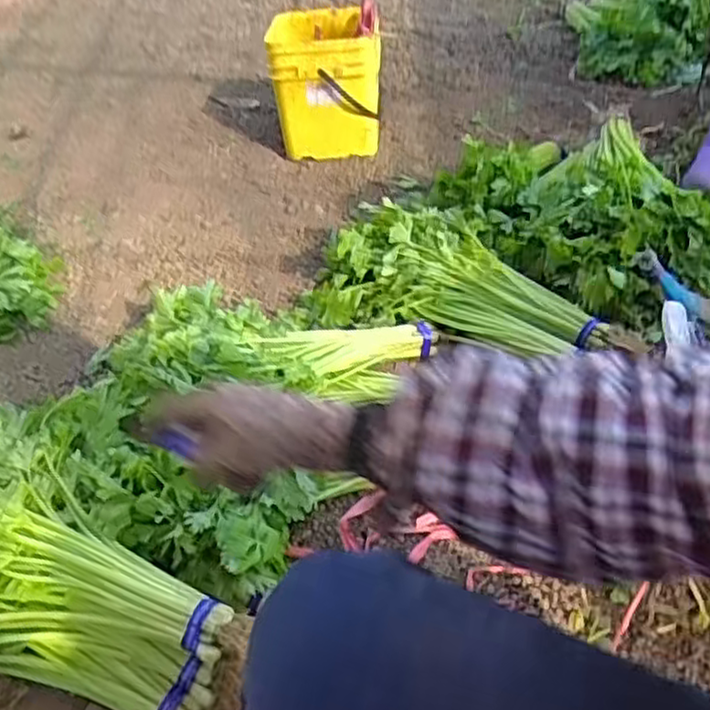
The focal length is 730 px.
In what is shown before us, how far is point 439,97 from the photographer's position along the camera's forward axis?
1.89 metres

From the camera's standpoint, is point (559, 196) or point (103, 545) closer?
point (103, 545)

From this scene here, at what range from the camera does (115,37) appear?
2346mm

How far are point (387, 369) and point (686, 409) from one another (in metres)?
0.74

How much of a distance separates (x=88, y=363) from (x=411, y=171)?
819mm

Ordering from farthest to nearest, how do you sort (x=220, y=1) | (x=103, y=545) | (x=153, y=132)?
(x=220, y=1), (x=153, y=132), (x=103, y=545)

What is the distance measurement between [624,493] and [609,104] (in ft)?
5.55

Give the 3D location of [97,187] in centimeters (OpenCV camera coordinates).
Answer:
(-57.0, -37.0, 162.7)

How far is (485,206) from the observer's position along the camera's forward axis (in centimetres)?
126.3

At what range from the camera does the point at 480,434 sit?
1.265ft

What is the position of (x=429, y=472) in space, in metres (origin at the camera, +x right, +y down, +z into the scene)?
(0.040, 0.063, 0.392)

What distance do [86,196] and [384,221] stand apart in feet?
2.46

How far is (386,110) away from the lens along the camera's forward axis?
5.985ft

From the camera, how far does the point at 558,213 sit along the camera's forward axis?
1.24m

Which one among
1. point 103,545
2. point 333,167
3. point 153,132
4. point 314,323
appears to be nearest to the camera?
point 103,545

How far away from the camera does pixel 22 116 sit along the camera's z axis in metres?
1.91

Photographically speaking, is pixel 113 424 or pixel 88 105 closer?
pixel 113 424

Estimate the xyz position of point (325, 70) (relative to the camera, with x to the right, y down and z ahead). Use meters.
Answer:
(-0.062, -0.600, 1.543)

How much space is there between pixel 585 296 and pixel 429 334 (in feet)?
0.81

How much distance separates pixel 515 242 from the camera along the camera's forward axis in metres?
1.21

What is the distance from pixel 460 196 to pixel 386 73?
869 millimetres

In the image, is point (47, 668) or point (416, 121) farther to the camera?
point (416, 121)

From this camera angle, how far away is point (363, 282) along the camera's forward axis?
1.21m
